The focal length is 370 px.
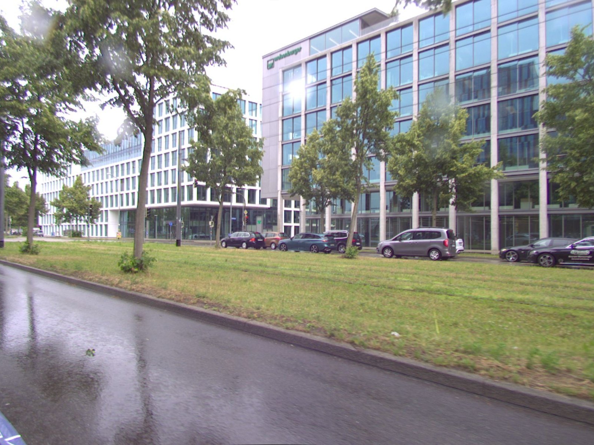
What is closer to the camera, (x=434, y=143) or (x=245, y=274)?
(x=245, y=274)

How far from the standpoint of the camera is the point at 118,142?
8.43 m

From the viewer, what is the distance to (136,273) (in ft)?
31.5

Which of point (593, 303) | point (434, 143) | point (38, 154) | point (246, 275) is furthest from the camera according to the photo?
point (434, 143)

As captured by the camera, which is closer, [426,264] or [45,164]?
[426,264]

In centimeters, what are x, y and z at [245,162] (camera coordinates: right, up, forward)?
(-345, 386, 2457)

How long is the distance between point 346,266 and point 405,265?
273 cm

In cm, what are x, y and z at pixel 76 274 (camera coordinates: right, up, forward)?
(-586, -135, 954)

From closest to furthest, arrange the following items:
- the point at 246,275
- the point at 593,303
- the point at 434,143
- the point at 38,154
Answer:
the point at 593,303 < the point at 246,275 < the point at 38,154 < the point at 434,143

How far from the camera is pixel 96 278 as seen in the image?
869cm

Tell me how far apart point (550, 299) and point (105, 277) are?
9.61 m

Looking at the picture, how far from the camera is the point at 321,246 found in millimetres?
25125

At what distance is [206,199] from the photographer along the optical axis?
221 feet

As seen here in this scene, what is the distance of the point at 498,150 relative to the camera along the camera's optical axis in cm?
3582

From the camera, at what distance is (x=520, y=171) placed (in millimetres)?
34644

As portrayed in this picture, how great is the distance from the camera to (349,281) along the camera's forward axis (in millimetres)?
9702

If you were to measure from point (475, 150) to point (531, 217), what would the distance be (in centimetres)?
1386

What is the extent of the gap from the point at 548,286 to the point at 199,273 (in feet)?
30.1

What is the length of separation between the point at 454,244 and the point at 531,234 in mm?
19585

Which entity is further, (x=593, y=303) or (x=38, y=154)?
(x=38, y=154)

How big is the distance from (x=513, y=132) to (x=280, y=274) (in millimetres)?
32726

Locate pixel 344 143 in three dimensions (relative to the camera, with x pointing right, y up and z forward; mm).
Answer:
(2526, 4096, 19929)

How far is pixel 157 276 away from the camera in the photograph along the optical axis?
375 inches
